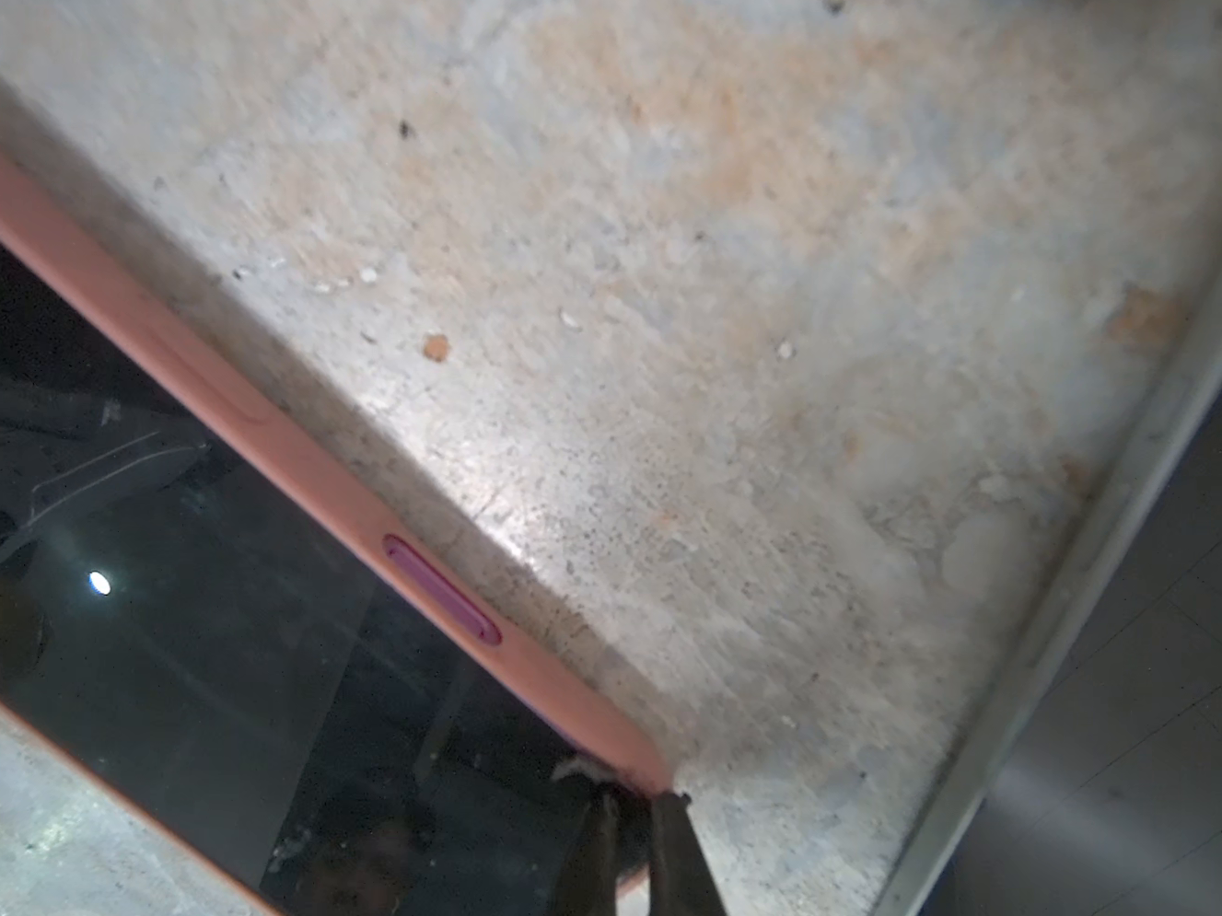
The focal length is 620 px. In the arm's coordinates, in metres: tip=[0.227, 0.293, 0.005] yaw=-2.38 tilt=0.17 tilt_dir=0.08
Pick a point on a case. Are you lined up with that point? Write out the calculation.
Case: at (226, 404)
Going straight down, the gripper lands at: (613, 824)
Error right in the picture ≈ -0.051 m
Error up in the picture ≈ 0.061 m
Picture right, in the arm's axes = (cos(yaw), sin(yaw)) = (cos(-2.38), sin(-2.38)) = (-0.724, -0.690)
Picture up, in the arm's axes = (-sin(yaw), cos(yaw)) = (0.690, -0.724)
Move = error right × picture right + error up × picture up = -0.051 × (-0.724, -0.690) + 0.061 × (0.690, -0.724) = (0.079, -0.009) m
New position = tip + move = (0.227, 0.293) + (0.079, -0.009) = (0.306, 0.284) m
Distance to move = √(0.079² + (-0.009)²) = 0.080 m
Lined up (within 0.02 m)? 0.080 ≥ 0.02, so no
